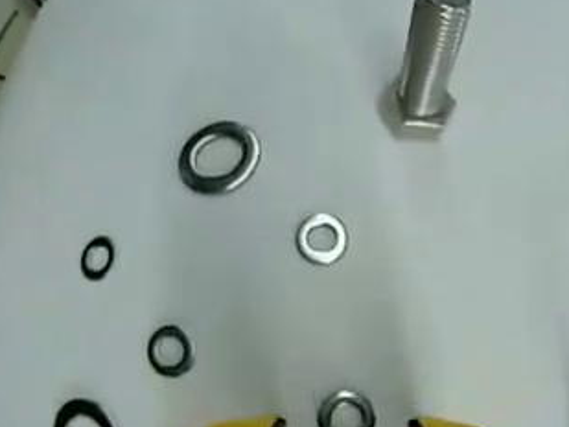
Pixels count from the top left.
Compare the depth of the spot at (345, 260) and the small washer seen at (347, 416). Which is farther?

The spot at (345, 260) lies farther out.

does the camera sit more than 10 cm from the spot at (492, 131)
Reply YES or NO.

YES

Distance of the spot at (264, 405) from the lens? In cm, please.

Approximately 12.0 cm.

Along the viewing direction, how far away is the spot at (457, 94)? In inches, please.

It's roughly 6.6 in from the lens.

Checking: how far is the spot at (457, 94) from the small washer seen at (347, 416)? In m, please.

Estimated: 0.149 m.

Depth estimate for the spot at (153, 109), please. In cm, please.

The depth is 18.4 cm.

